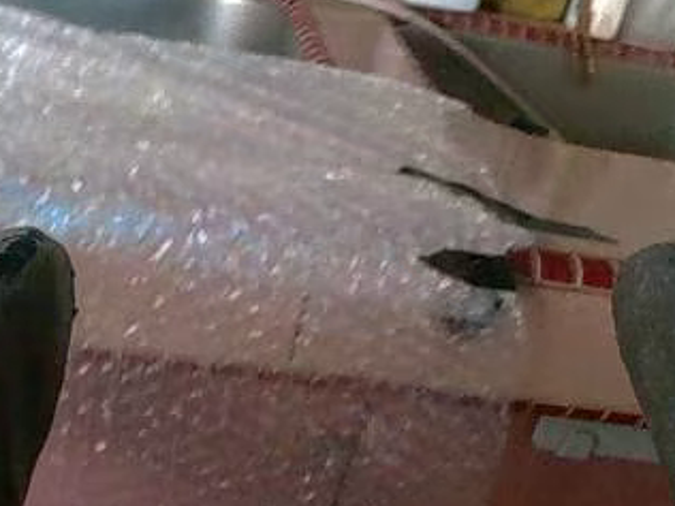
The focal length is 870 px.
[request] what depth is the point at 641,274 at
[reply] Looks like 10.4 centimetres.
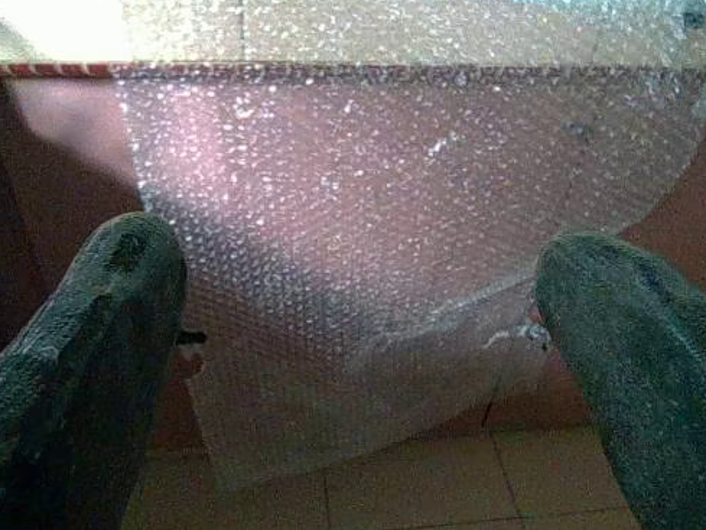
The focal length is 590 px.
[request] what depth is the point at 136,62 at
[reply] Looks like 40.5 centimetres.
